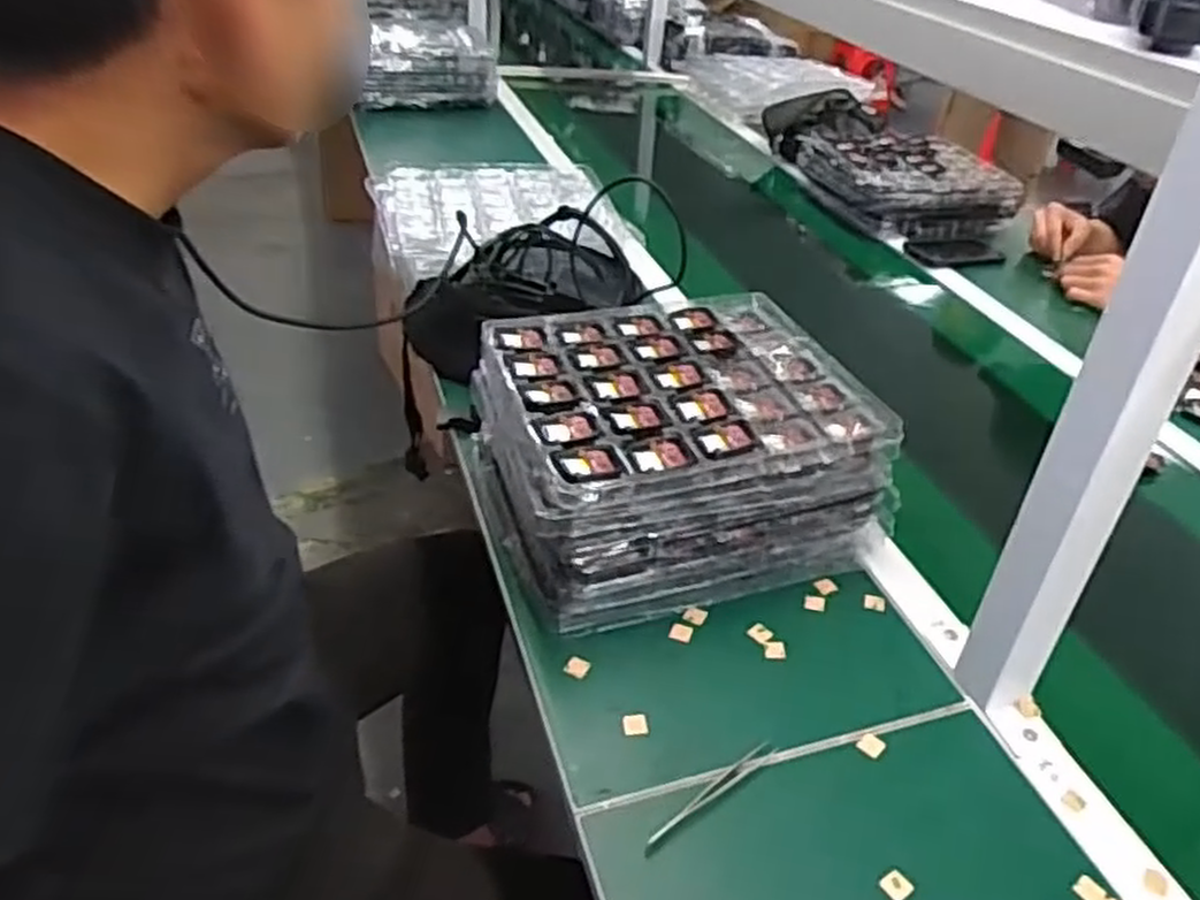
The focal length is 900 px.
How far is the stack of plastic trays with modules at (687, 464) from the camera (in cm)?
78.4
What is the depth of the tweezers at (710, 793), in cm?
57.5
